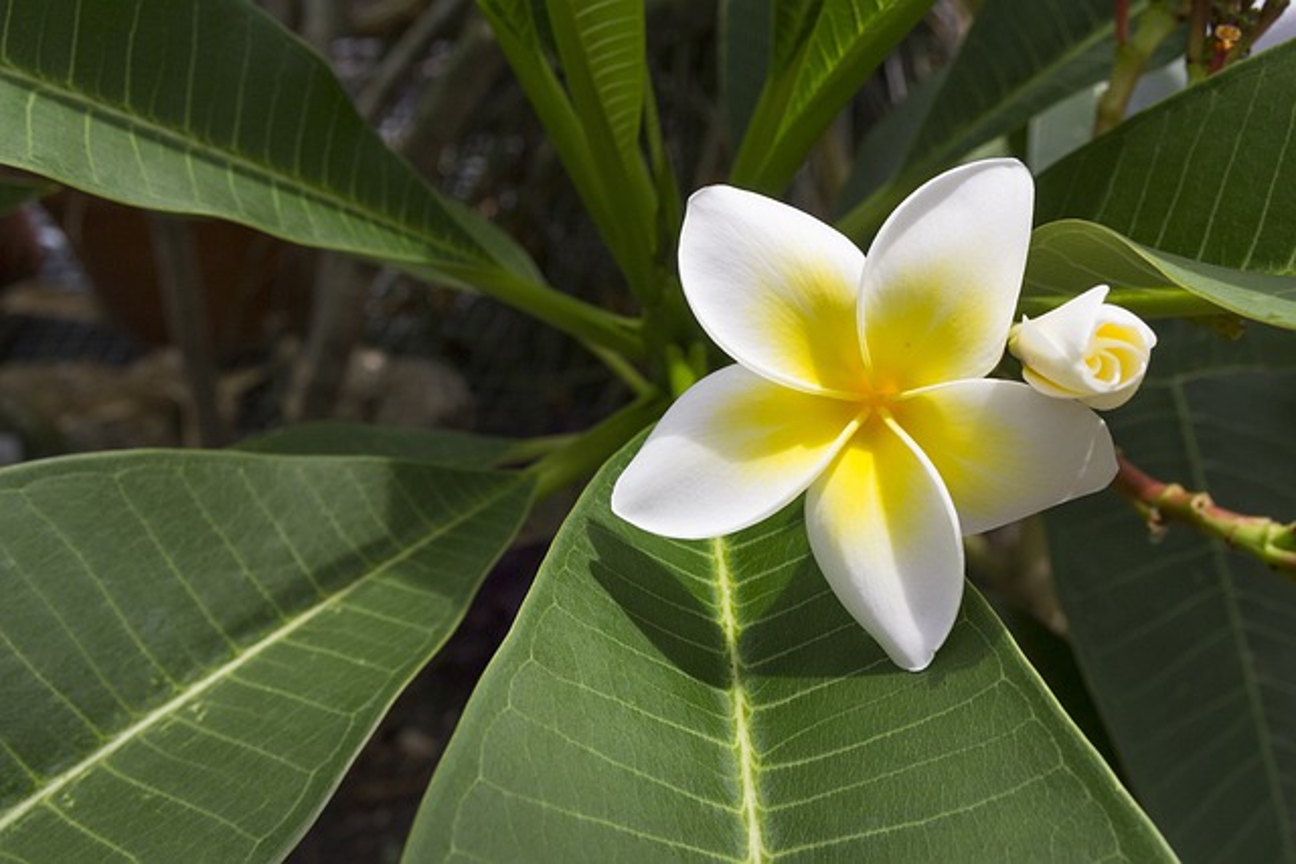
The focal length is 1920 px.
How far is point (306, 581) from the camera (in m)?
0.346
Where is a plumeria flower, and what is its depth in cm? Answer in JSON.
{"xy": [867, 395], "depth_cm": 30.0}
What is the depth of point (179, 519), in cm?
33.7
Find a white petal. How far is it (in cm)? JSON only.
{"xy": [889, 543], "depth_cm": 28.9}
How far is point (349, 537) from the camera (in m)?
0.356
